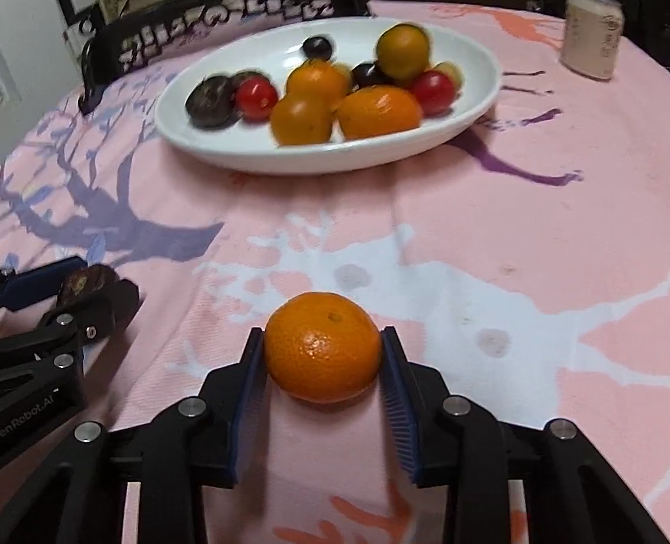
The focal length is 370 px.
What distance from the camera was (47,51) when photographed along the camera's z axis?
31.55 inches

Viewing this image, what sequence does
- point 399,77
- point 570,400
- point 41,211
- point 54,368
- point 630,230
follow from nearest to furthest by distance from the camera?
point 54,368 → point 570,400 → point 630,230 → point 399,77 → point 41,211

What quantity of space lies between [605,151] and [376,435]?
23.3 centimetres

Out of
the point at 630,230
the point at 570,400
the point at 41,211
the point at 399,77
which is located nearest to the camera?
the point at 570,400

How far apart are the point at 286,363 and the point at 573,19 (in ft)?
1.29

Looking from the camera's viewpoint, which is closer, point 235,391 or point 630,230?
point 235,391

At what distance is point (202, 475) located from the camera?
0.06 metres

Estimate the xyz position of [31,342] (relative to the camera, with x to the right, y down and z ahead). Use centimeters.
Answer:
(-10.3, 2.7, 9.1)

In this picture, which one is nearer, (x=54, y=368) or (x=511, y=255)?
(x=54, y=368)

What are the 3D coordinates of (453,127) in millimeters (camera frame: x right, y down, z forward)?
(61, -72, 167)

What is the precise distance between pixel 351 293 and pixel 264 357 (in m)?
0.05

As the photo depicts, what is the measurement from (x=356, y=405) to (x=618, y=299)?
0.415 ft

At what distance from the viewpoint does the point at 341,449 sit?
11.5 centimetres

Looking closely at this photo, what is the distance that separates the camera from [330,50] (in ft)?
0.92

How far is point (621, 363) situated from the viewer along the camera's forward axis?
0.11 m

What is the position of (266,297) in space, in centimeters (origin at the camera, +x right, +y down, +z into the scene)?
(-3.0, 1.1, 15.6)

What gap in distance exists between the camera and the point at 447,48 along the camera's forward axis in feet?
0.84

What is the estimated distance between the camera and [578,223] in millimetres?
159

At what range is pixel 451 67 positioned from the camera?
0.704 feet

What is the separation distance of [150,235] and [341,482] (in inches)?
6.41

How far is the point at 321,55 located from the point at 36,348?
304 millimetres

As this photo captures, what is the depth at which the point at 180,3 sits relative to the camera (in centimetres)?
33.6

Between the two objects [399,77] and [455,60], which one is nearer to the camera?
[399,77]
